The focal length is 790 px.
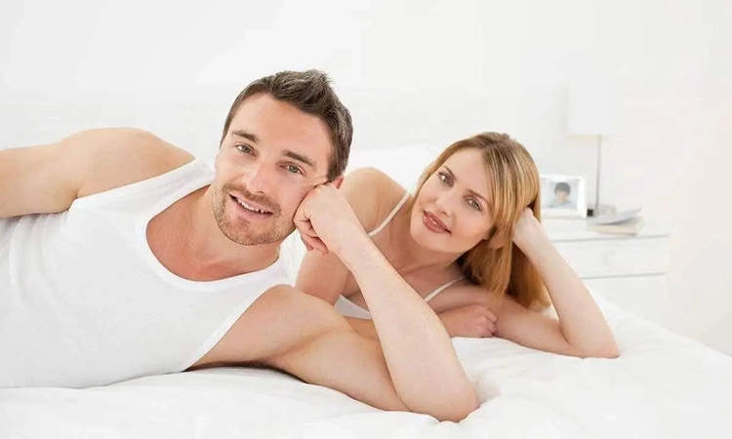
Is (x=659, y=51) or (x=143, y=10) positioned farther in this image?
(x=659, y=51)

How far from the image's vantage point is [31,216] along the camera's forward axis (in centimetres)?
162

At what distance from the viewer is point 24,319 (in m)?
1.46

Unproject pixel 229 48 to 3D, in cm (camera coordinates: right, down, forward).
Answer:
(-53, -66, 306)

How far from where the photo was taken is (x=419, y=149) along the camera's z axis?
2896 millimetres

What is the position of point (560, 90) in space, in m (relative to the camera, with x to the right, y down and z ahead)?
(0.87, -0.58, 3.52)

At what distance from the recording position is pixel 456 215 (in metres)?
2.01

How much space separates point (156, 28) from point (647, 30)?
2172 millimetres

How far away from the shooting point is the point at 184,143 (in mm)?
3014

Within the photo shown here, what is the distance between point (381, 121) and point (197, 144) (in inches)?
29.8

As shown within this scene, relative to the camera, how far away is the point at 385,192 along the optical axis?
2.19 meters

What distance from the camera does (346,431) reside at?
50.2 inches

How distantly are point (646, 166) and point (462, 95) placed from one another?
3.21 ft

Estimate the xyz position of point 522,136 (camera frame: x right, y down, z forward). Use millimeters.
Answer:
(696, -371, 3512)

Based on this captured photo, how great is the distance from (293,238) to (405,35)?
4.40 ft

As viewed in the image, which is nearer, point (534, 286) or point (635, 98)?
point (534, 286)

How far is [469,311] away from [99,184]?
38.9 inches

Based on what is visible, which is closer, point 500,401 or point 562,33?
point 500,401

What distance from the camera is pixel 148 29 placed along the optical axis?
116 inches

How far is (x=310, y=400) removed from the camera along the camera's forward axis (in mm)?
1434

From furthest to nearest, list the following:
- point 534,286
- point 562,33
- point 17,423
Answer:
point 562,33 → point 534,286 → point 17,423

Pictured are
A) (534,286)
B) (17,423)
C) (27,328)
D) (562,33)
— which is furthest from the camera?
(562,33)

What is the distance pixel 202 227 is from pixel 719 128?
290 centimetres
